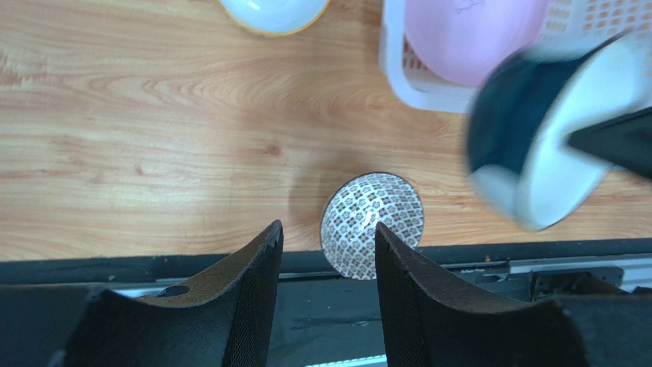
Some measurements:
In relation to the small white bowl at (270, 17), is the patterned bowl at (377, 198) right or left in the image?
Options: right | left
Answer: right
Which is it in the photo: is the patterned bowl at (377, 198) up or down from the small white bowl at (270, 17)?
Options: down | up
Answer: down
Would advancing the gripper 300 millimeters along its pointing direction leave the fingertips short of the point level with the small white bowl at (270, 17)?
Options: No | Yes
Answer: No
